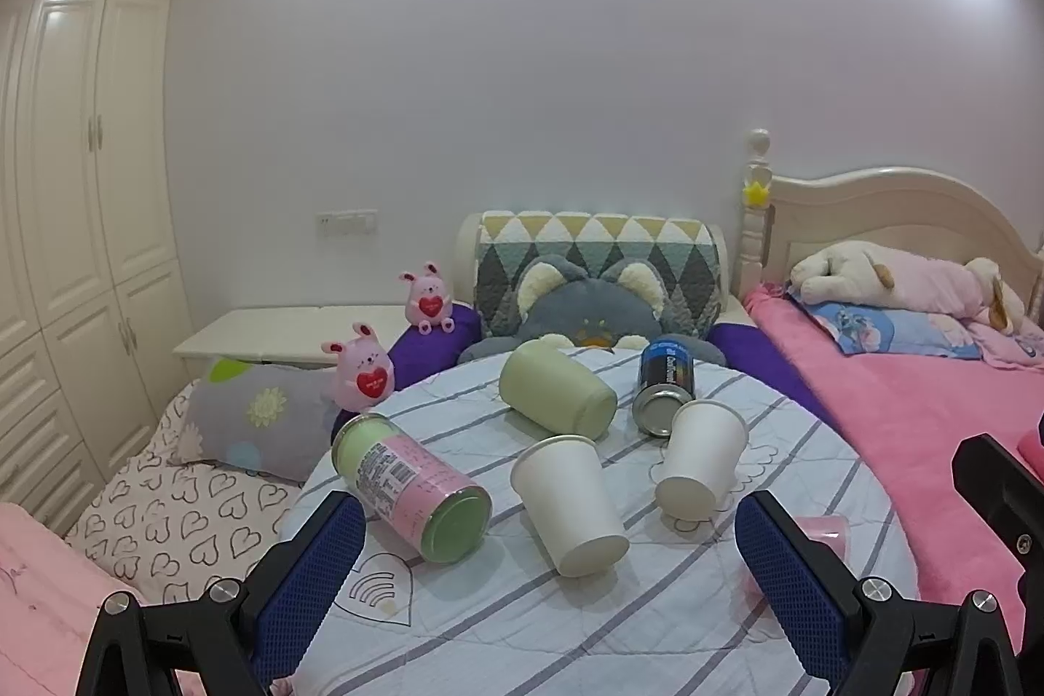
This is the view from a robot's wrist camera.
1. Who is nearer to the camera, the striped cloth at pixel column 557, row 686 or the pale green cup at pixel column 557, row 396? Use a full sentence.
In the comparison between the striped cloth at pixel column 557, row 686 and the pale green cup at pixel column 557, row 396, the closer to the camera is the striped cloth.
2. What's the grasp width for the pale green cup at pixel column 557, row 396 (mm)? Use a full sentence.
In reality, the pale green cup at pixel column 557, row 396 is 72 mm wide.
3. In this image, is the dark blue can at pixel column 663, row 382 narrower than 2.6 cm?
No
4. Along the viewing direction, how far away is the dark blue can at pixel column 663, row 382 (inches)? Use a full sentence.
The range from the camera to the dark blue can at pixel column 663, row 382 is 16.7 in.
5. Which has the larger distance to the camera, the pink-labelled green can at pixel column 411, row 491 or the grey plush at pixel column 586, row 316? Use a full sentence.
For the pink-labelled green can at pixel column 411, row 491 versus the grey plush at pixel column 586, row 316, the deeper object is the grey plush.
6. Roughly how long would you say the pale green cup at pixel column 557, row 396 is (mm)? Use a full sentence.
Based on the photo, the length of the pale green cup at pixel column 557, row 396 is estimated at 120 mm.
